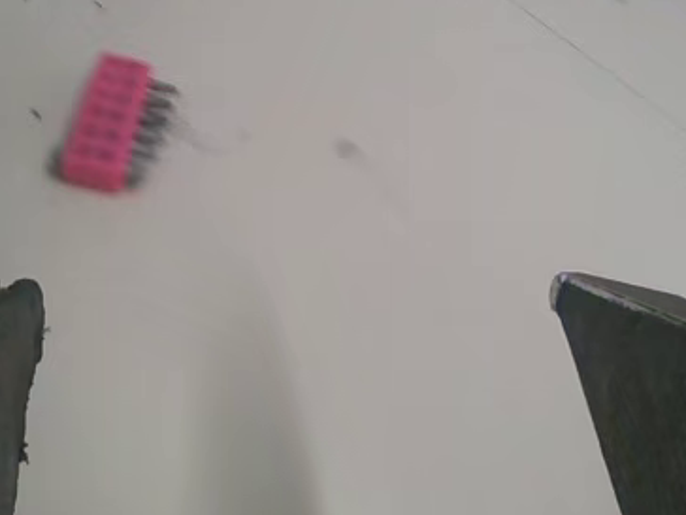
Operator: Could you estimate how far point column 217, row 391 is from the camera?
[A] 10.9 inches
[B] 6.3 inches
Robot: [B]
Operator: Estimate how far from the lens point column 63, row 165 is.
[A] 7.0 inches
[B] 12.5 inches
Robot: [A]
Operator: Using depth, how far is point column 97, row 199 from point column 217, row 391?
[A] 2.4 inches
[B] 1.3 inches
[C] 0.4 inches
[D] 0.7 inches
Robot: [A]
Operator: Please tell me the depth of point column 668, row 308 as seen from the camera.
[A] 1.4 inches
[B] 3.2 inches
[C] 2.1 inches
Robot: [B]
